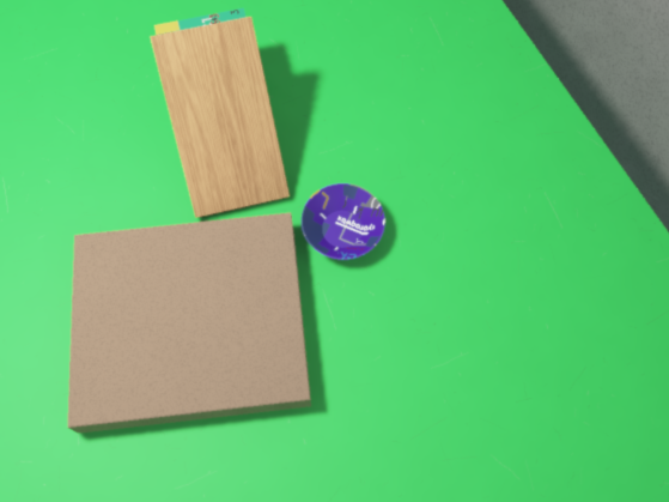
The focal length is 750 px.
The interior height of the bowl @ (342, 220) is 2 cm.
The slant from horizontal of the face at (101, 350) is 0°.
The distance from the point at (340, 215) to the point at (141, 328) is 22 cm.
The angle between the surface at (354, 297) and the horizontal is 0°.
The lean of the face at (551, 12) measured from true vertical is 0°.
